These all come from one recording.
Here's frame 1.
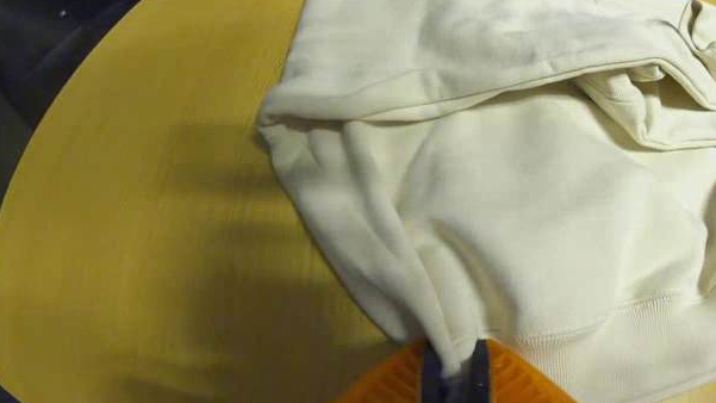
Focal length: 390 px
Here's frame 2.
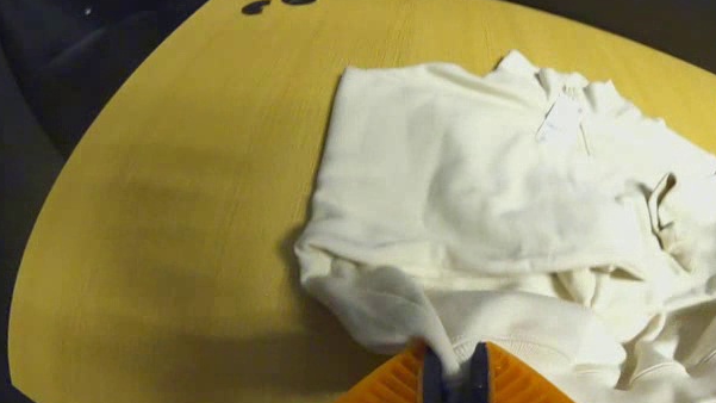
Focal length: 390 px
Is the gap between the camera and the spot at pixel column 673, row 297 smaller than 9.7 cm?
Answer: No.
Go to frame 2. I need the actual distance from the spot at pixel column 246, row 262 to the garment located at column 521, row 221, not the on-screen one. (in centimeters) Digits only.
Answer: 20.5
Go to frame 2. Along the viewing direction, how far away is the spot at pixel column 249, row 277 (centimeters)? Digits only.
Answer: 26.7
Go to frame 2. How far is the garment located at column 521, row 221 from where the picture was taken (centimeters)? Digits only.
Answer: 25.6
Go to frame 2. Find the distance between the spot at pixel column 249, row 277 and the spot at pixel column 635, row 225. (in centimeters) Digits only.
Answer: 30.4
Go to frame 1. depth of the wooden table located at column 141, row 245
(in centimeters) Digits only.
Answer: 19.4
